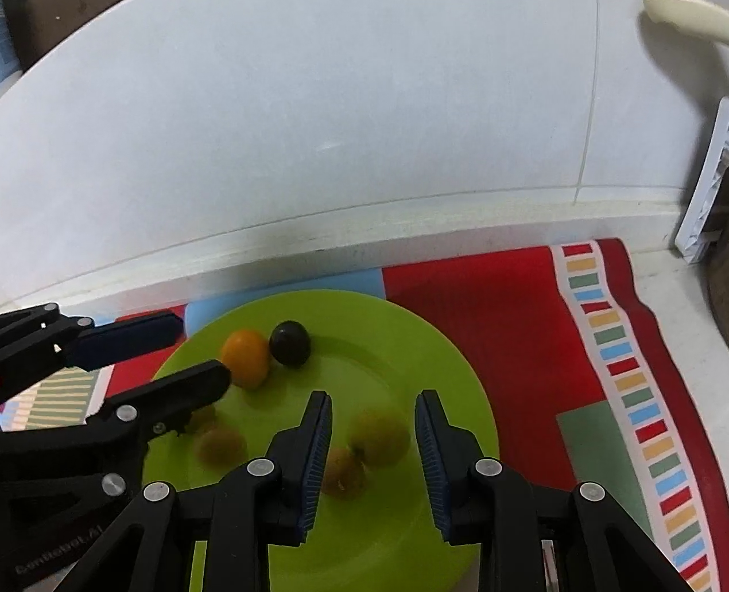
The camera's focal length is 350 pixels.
The image puts the red patterned mat seen at (x=529, y=324) at a depth of 21.5 centimetres.
Between the spot at pixel (x=530, y=488) and the red patterned mat seen at (x=529, y=324), the distance is 16.8 centimetres.
Between the yellow-green fruit seen at (x=380, y=436) and the spot at pixel (x=510, y=495), the nearer to the camera turns out to be the spot at pixel (x=510, y=495).
For the spot at pixel (x=367, y=174) versus the spot at pixel (x=530, y=488), closer to the camera is the spot at pixel (x=530, y=488).
Between the yellow-green fruit seen at (x=380, y=436) and the spot at pixel (x=404, y=408), the distance is 3.2 centimetres.
The depth at the spot at pixel (x=582, y=279) is 22.8 centimetres.
The distance separating the spot at pixel (x=582, y=279) and the spot at pixel (x=270, y=15) is roughly 26.9 centimetres.
From the lens, the spot at pixel (x=510, y=97) is about 18.1 centimetres away.
